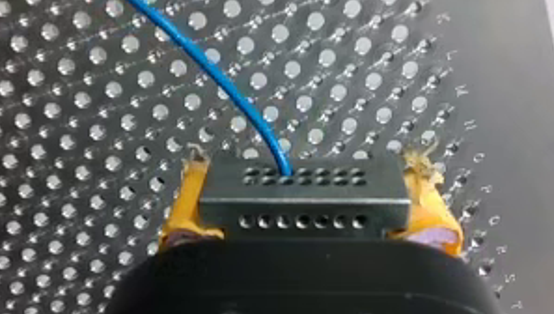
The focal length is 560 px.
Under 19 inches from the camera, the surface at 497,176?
Yes
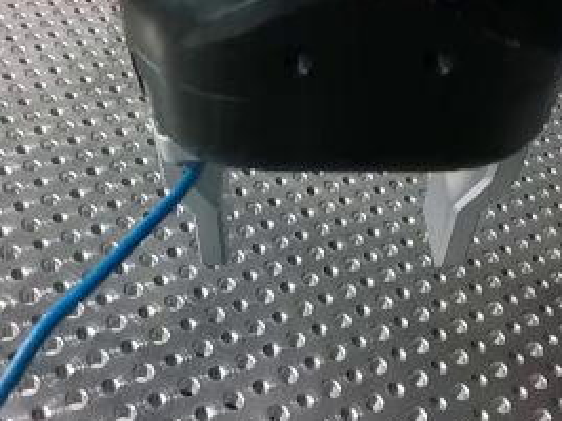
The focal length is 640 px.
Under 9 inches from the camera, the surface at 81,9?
No
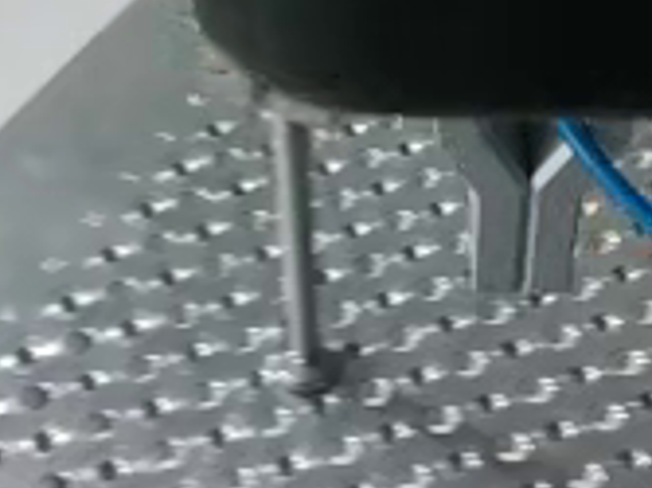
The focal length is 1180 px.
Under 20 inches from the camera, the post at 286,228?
Yes
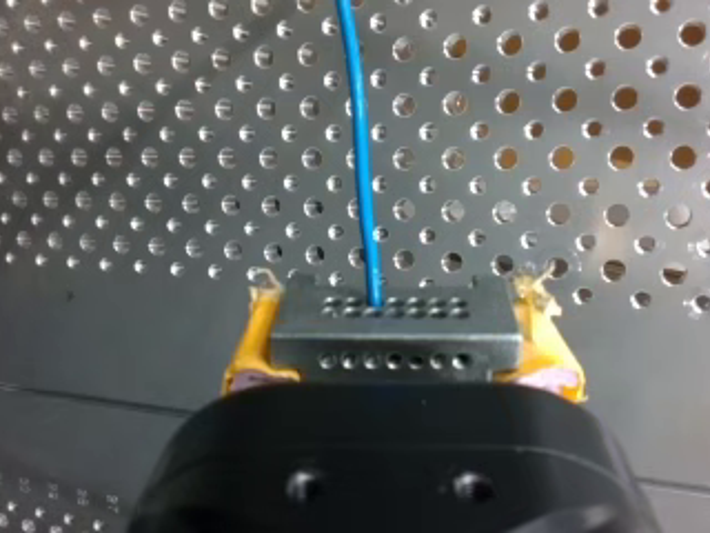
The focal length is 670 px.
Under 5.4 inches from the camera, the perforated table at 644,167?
No
